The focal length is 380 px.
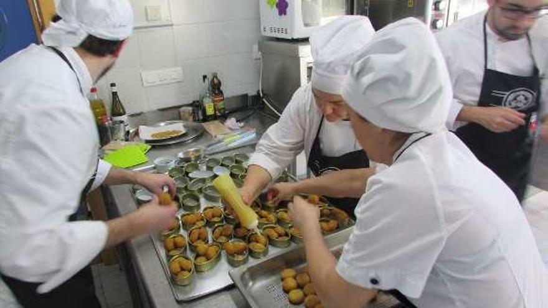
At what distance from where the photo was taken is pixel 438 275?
71cm

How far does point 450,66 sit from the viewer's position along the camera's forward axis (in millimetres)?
1430

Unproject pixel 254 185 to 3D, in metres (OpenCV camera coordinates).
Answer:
(-0.07, 0.11, 1.25)

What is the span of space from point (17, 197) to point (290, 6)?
1.49 meters

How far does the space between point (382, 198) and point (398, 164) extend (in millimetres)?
73

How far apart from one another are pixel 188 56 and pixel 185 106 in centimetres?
29

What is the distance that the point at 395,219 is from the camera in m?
0.65

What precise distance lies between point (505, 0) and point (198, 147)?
1.37 meters

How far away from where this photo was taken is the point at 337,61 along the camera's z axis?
1.04 metres

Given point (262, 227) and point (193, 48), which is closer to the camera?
point (262, 227)

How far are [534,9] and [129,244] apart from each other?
1.47 m

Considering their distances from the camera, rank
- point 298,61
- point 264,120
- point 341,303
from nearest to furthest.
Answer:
point 341,303
point 298,61
point 264,120

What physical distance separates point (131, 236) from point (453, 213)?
75cm

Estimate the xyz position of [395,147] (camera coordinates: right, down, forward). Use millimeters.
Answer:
(237, -13, 739)

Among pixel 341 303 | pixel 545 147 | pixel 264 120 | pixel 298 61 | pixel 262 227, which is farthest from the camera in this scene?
pixel 545 147

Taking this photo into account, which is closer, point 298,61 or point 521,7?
point 521,7

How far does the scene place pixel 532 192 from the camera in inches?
107

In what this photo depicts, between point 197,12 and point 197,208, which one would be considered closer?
point 197,208

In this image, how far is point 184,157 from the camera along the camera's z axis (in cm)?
171

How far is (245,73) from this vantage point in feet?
7.74

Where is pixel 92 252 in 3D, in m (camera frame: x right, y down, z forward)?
(-0.42, 0.23, 0.87)

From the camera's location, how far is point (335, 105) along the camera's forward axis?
111 cm

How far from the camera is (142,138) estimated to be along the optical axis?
194 centimetres
